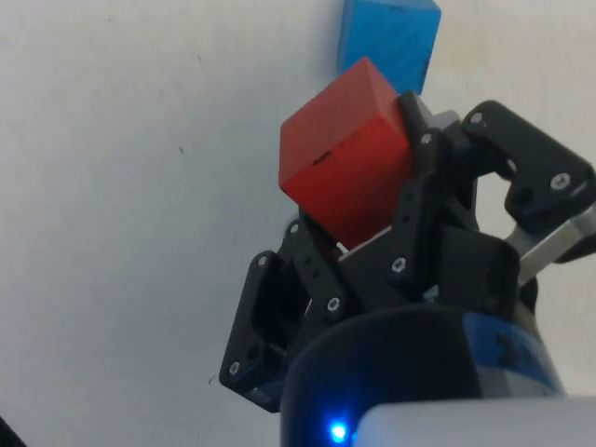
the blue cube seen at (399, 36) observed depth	32.0 cm
